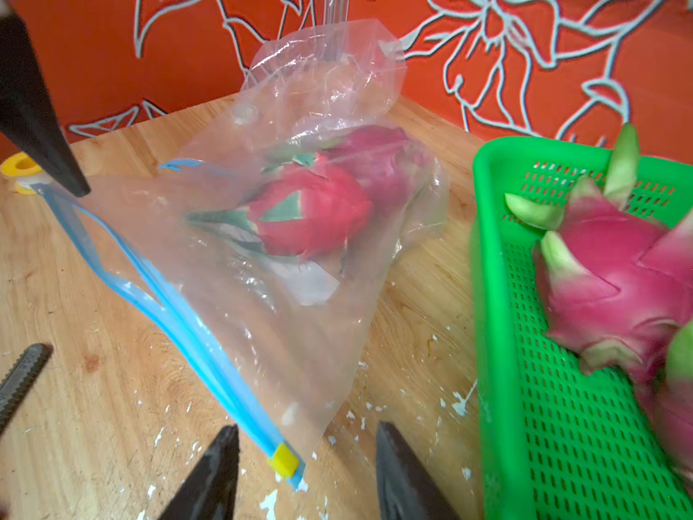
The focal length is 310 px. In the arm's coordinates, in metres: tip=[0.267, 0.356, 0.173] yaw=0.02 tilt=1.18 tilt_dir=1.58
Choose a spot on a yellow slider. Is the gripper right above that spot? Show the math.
Yellow slider: at (283, 459)
Going straight down, the gripper lands at: (306, 502)
Offset right in the picture ≈ -0.013 m
Offset up in the picture ≈ 0.010 m
Picture right, in the arm's axes = (cos(yaw), sin(yaw)) = (cos(0.02), sin(0.02)) = (1.000, 0.020)
Picture up, in the arm's axes = (-sin(yaw), cos(yaw)) = (-0.020, 1.000)
Move = offset right × picture right + offset up × picture up = -0.013 × (1.000, 0.020) + 0.010 × (-0.020, 1.000) = (-0.013, 0.010) m
Goal = tip + move = (0.267, 0.356) + (-0.013, 0.010) = (0.254, 0.366) m
Distance to move = √((-0.013)² + 0.010²) = 0.016 m
Lined up (within 0.02 m)? 0.016 < 0.02, so yes
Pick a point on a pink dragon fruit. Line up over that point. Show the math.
Pink dragon fruit: at (310, 213)
Going straight down, the gripper lands at: (306, 502)
Offset right in the picture ≈ 0.001 m
Offset up in the picture ≈ 0.190 m
Picture right, in the arm's axes = (cos(yaw), sin(yaw)) = (cos(0.02), sin(0.02)) = (1.000, 0.020)
Picture up, in the arm's axes = (-sin(yaw), cos(yaw)) = (-0.020, 1.000)
Move = offset right × picture right + offset up × picture up = 0.001 × (1.000, 0.020) + 0.190 × (-0.020, 1.000) = (-0.003, 0.190) m
Goal = tip + move = (0.267, 0.356) + (-0.003, 0.190) = (0.264, 0.546) m
Distance to move = √((-0.003)² + 0.190²) = 0.190 m
Lined up before the move (within 0.02 m)? 0.190 ≥ 0.02, so no
